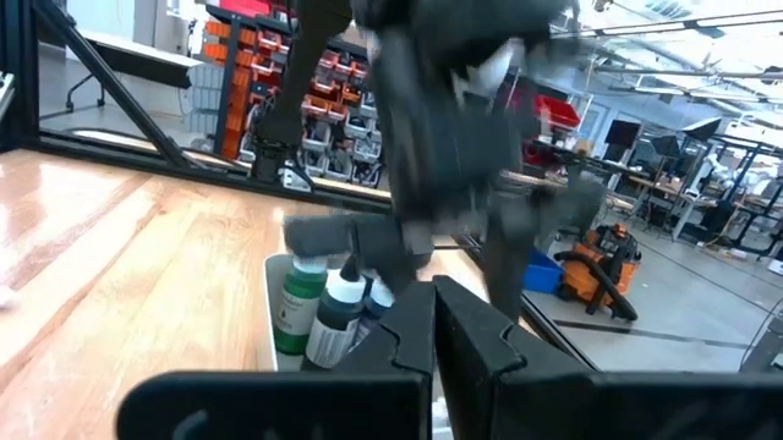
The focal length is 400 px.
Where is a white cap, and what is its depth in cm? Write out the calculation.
Position in the image: (346, 291)
Opposite edges: (327, 284), (363, 291)
Size in the image = sqrt((363 - 327)**2 + (291 - 284)**2) = 37 px
Real size ~ 2.9 cm
Distance from the camera = focal length * real size / size in the image = 400 * 2.9 / 37 = 31.4 cm
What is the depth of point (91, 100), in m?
3.26
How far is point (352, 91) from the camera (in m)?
2.08
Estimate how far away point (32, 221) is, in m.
0.42
